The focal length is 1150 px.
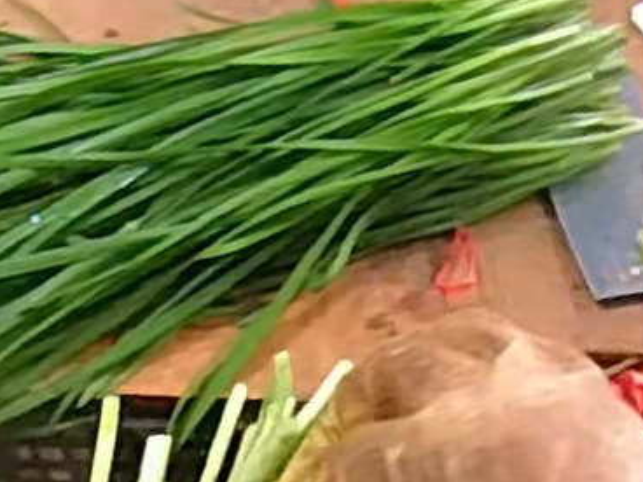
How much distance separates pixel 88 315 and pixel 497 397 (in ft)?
1.060

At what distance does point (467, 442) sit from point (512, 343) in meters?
0.043

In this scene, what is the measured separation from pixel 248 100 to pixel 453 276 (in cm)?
14.3

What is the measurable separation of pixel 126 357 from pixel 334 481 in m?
0.302

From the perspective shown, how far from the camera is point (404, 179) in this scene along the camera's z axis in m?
0.588

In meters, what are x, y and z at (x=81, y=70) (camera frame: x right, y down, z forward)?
(-0.132, -0.093, 0.619)

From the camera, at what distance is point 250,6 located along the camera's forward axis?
699mm

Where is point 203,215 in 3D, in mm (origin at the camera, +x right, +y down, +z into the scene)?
(-60, -13, 575)

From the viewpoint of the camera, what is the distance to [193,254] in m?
0.576

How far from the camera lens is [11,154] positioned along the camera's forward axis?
0.589 m

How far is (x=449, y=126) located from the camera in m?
0.595

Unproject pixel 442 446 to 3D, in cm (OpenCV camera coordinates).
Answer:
(2.8, 4.8, 27.5)

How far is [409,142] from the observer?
0.586 metres

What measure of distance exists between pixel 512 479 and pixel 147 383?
33.7 centimetres

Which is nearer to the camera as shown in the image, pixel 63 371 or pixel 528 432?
pixel 528 432

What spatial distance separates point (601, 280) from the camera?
0.616 metres

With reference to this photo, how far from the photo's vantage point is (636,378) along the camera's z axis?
59.9cm

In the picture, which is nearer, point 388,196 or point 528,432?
point 528,432

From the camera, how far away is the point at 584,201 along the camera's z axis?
0.646 m

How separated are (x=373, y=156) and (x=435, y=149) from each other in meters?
0.032
